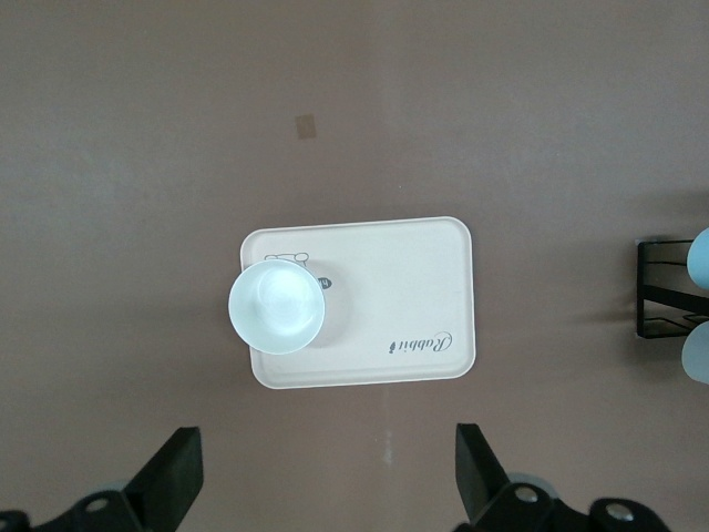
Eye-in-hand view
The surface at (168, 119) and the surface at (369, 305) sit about 361 millimeters from each other.
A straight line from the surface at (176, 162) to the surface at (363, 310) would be 318 millimeters long.
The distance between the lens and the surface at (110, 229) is 579 millimeters.
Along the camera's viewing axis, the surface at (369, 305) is 584 millimeters out.
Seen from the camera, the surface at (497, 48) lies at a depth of 541 millimeters.
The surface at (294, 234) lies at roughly 574 millimeters from the camera.
